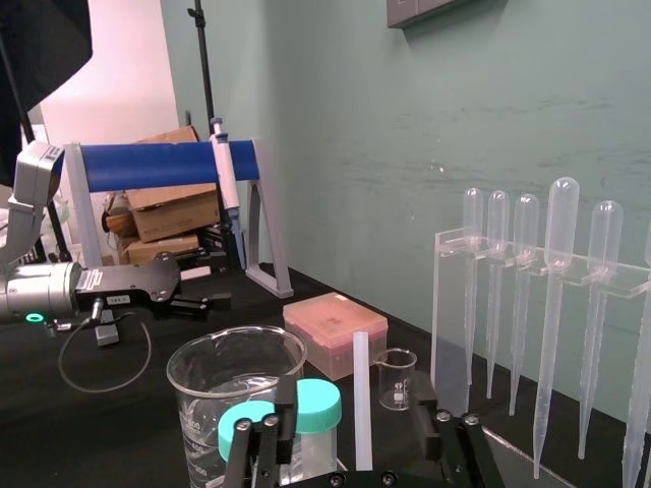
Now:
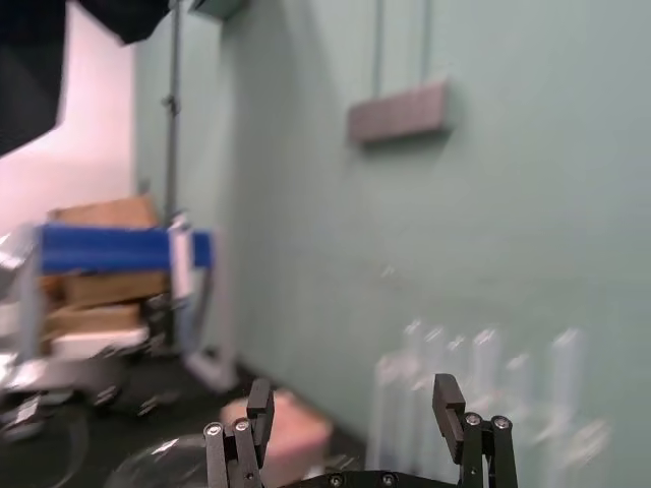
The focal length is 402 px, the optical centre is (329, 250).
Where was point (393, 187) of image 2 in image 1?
[445, 72]
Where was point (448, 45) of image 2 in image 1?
out of view
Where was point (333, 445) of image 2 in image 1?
[389, 339]
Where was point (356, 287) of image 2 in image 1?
[410, 190]
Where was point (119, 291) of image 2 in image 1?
[181, 222]
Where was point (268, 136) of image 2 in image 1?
[304, 39]
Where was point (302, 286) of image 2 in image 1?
[354, 196]
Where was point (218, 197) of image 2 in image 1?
[261, 117]
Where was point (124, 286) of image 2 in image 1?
[185, 217]
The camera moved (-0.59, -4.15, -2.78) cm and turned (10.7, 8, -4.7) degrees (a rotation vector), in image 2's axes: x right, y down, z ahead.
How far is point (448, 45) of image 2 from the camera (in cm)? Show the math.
In image 1: out of view, so can't triangulate
Depth ≈ 77.2 cm
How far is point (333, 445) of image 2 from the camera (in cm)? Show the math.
In image 1: (389, 339)
Lens distortion: small
Without the rotation = (389, 339) rotated by (-10.7, -8, 4.7) degrees = (323, 423)
Shift in y = 423 - 445 = -22 px
Pixels from centre = 423 - 250 = 173 px
Depth = (focal length × move down - pixels from centre × move ahead) / shift = (402 × (-4.15) - 173 × (-2.78)) / (-22) = (-1668.3 - (-480.94)) / (-22) = -1187.36 / (-22) = 54.0 cm
